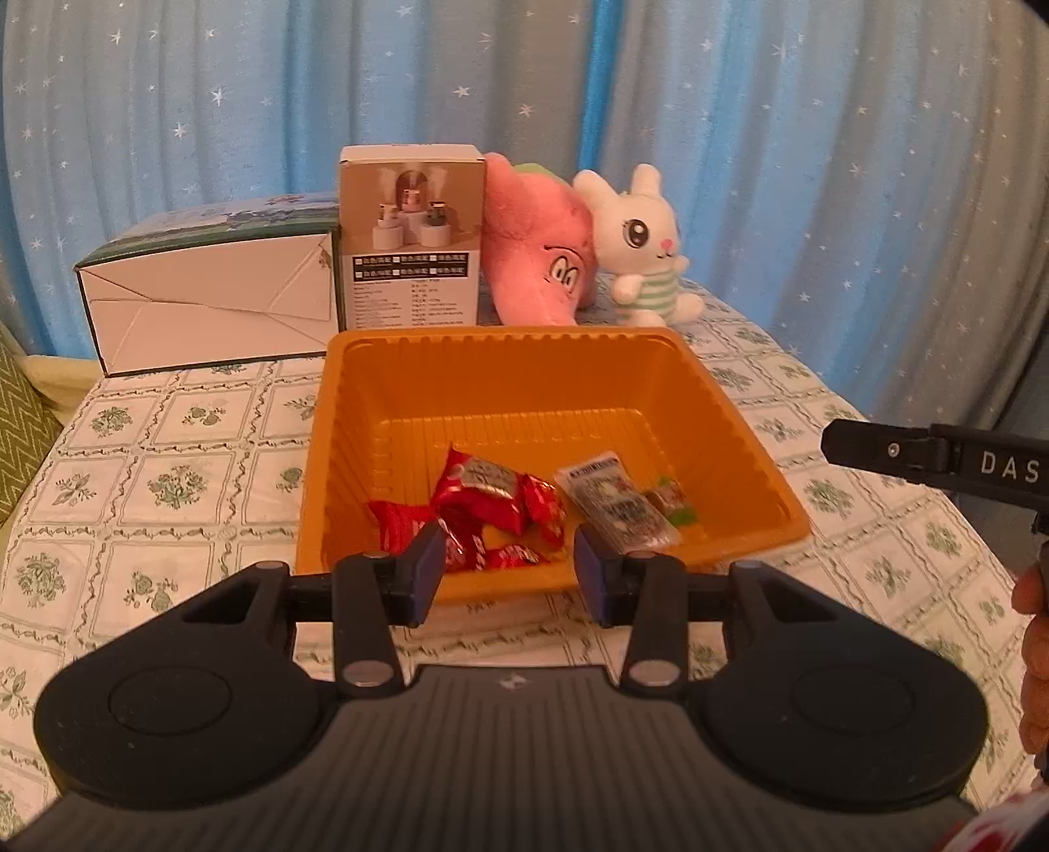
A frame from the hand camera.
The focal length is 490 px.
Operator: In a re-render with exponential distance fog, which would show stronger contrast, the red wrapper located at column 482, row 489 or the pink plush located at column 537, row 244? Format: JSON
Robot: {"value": "the red wrapper"}
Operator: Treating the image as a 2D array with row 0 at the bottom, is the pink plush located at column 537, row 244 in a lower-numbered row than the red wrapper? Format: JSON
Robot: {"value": "no"}
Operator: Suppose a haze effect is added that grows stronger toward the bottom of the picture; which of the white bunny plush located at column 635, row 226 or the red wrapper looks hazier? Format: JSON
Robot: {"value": "the red wrapper"}
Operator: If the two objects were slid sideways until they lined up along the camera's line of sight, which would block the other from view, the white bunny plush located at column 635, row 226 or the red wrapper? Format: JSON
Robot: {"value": "the red wrapper"}
